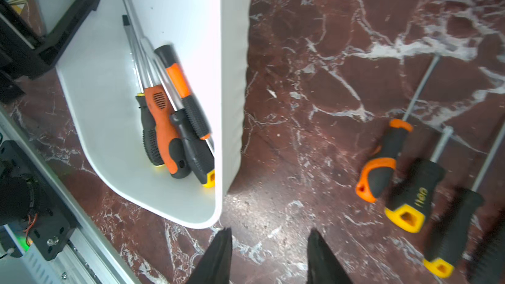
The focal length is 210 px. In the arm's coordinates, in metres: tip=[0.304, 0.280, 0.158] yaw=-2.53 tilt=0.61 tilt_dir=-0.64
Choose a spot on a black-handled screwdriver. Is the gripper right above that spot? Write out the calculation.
Black-handled screwdriver: pixel (495, 251)
Spot straight below the gripper: (295, 185)
Offset right in the image ≈ 0.173 m
Offset up in the image ≈ -0.041 m
Image right, in the arm's axes = (cos(yaw), sin(yaw)) = (cos(-2.53), sin(-2.53)) = (-0.819, -0.574)
Image up, in the arm's axes = (-sin(yaw), cos(yaw)) = (0.574, -0.819)
Move = offset right · image right + offset up · image up = 0.173 · (-0.819, -0.574) + (-0.041) · (0.574, -0.819) = (-0.165, -0.066) m
Target = tip + move = (0.304, 0.280) + (-0.165, -0.066) = (0.139, 0.214) m
Distance to move = √((-0.165)² + (-0.066)²) = 0.178 m
Lined up (within 0.02 m)? 0.178 ≥ 0.02, so no
